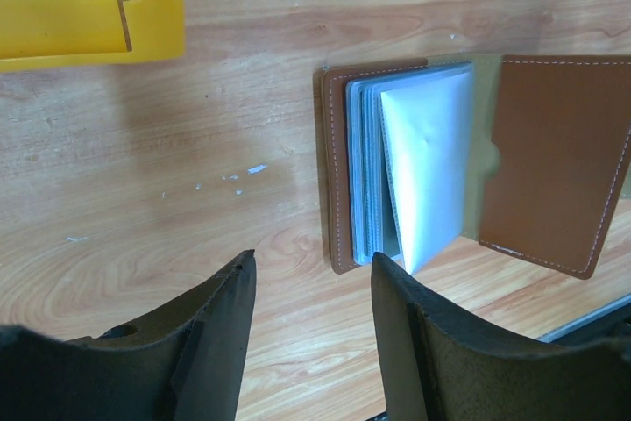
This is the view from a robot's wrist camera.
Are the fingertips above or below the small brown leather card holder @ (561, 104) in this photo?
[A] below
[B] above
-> [A] below
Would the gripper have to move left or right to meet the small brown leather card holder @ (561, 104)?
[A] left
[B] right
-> [B] right
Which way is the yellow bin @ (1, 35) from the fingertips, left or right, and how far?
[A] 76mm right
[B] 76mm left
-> [B] 76mm left
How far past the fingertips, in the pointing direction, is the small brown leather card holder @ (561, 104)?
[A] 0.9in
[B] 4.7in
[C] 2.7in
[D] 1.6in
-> [C] 2.7in
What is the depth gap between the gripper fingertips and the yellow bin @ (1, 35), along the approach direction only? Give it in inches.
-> 0.4in
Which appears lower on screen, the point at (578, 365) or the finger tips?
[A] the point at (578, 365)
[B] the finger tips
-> [A] the point at (578, 365)
